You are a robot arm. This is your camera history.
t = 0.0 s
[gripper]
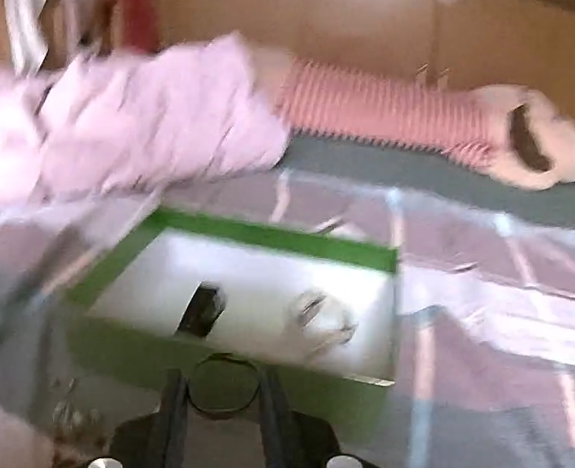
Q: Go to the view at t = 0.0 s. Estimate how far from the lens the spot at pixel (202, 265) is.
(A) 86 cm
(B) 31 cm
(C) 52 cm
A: C
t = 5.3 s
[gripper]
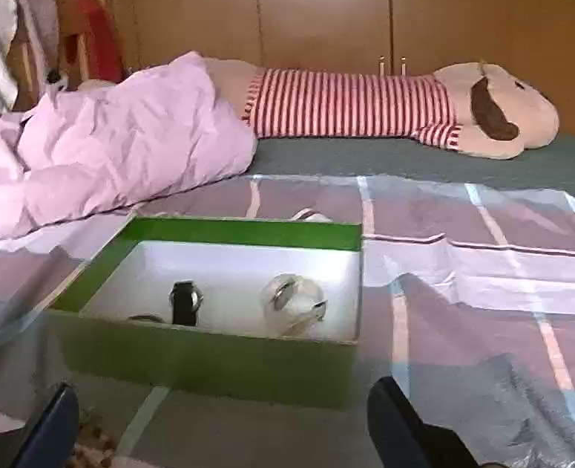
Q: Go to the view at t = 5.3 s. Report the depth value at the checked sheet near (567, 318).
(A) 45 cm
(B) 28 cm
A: A
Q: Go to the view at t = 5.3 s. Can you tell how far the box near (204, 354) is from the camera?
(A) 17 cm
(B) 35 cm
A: B
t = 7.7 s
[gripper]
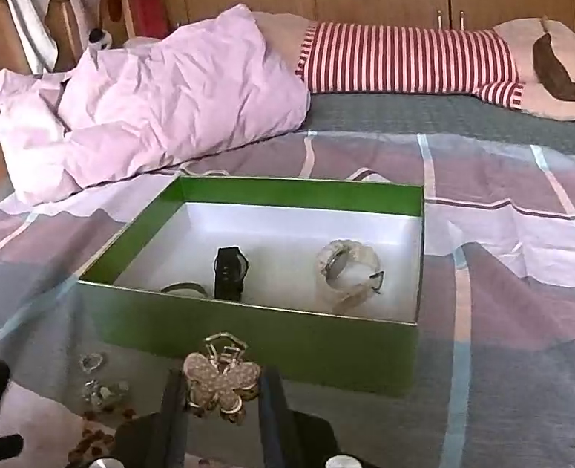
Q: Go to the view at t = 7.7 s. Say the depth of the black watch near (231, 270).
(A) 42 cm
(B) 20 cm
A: A
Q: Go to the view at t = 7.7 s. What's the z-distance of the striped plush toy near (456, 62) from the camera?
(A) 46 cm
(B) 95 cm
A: B
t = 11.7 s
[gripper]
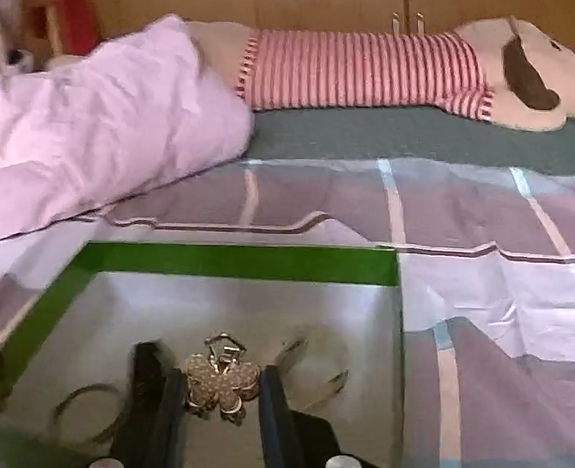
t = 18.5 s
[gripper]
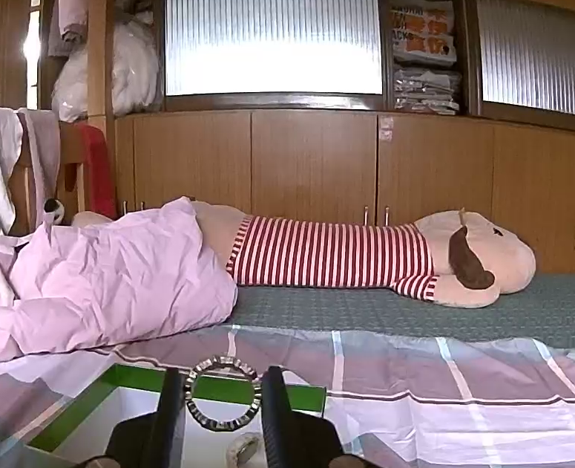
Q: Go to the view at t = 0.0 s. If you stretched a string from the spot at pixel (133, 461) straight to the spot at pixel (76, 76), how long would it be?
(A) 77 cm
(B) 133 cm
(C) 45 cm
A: A
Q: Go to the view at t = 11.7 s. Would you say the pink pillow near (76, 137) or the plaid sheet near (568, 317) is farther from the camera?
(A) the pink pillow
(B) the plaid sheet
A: A
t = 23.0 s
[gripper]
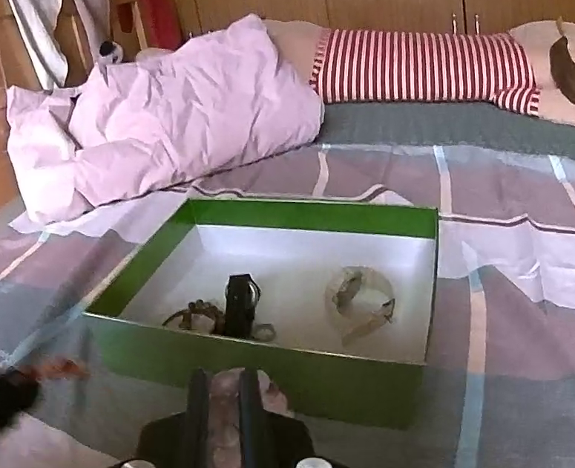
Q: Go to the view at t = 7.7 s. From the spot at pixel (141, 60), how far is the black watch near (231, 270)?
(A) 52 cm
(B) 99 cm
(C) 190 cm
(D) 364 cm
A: A
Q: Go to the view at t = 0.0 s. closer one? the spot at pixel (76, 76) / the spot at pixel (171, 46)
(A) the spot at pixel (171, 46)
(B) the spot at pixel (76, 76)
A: B
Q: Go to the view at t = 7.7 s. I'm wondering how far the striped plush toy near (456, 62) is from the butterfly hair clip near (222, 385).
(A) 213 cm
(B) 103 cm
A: B
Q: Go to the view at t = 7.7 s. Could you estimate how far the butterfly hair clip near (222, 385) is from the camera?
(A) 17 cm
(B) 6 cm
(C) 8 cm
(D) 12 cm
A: D
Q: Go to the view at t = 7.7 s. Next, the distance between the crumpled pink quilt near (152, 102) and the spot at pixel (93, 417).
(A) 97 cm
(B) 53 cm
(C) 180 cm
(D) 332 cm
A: B
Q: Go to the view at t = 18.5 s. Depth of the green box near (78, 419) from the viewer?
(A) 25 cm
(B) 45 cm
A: B
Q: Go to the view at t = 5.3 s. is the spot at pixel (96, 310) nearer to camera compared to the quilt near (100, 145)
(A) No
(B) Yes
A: B
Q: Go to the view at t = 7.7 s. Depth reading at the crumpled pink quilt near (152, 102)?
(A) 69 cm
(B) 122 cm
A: A
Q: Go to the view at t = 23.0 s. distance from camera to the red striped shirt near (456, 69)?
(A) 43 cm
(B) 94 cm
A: B
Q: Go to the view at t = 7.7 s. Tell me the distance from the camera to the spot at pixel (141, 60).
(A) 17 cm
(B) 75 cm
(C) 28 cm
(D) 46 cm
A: B
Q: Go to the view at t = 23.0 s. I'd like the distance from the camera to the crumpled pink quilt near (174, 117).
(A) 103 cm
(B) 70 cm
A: B
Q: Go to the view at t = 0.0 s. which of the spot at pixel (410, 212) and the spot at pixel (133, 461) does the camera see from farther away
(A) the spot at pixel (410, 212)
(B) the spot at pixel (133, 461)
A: A
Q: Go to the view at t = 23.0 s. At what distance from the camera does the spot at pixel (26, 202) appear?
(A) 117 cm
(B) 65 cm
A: B
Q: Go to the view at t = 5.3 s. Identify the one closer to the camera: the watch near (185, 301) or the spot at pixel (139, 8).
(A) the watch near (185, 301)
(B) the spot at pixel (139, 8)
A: A
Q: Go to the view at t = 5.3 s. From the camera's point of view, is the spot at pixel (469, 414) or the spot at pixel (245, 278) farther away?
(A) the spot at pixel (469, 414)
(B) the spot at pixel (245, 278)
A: B
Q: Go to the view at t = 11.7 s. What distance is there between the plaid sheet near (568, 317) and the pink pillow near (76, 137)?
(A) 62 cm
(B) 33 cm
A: A
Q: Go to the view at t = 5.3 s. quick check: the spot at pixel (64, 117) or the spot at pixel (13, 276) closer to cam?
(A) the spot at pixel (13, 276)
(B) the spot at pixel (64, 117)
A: A
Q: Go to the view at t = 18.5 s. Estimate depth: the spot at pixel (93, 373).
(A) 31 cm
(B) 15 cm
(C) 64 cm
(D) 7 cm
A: C
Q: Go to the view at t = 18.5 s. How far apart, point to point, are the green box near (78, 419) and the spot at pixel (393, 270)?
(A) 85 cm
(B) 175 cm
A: A
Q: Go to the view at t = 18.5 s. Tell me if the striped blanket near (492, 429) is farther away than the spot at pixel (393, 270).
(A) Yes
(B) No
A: B
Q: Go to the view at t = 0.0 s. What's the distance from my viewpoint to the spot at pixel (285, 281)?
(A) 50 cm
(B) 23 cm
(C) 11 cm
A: A
